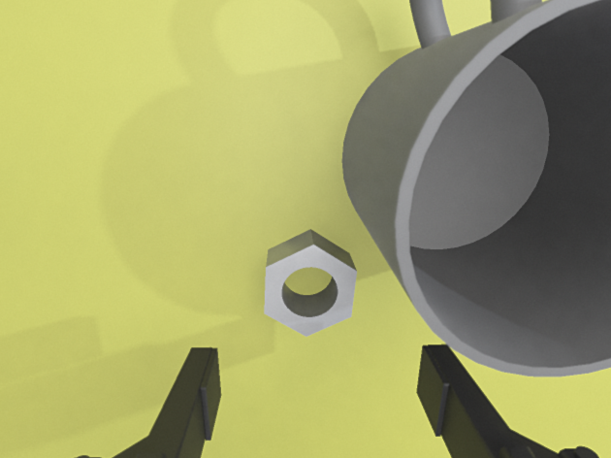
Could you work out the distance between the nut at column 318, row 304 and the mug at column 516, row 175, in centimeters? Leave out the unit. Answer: 10.4
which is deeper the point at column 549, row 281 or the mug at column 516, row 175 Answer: mug at column 516, row 175
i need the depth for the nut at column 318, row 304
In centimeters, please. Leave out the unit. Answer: 17.8
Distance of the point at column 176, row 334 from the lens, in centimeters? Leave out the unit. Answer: 19.2
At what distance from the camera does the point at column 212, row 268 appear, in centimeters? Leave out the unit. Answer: 18.1
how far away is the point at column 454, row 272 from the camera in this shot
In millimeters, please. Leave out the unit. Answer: 155
